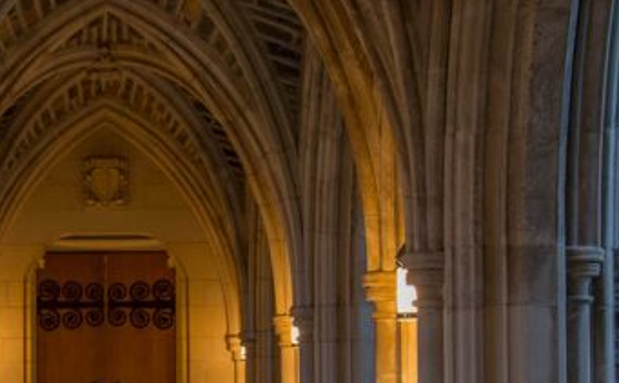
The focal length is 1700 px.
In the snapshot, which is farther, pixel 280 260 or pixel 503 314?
pixel 280 260

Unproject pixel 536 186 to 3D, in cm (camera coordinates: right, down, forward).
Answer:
(99, -2, 761)

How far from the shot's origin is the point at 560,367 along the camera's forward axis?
295 inches

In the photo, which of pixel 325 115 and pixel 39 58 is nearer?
pixel 325 115

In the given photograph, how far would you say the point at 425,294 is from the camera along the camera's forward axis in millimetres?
8158

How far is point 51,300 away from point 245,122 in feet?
29.2

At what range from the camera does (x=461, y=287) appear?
25.2ft

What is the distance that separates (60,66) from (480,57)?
9.73m

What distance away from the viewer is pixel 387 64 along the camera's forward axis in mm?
8968

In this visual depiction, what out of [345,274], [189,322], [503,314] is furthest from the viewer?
[189,322]

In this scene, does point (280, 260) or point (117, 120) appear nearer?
point (280, 260)

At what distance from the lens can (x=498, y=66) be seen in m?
7.75

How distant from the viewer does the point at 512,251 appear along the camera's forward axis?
763cm

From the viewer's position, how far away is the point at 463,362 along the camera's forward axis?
299 inches

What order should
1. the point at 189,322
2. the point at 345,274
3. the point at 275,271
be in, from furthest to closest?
1. the point at 189,322
2. the point at 275,271
3. the point at 345,274

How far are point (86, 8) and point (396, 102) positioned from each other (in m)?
7.08

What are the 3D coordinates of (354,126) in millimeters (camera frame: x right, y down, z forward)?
(270, -391, 10348)

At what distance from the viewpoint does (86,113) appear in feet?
63.7

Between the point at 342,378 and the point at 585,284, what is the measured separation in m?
5.29

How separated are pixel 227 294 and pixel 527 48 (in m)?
14.5

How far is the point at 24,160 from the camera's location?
19.6 m

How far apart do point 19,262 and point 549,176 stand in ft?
50.2

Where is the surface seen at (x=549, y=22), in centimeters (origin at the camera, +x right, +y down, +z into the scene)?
(103, -72, 753)
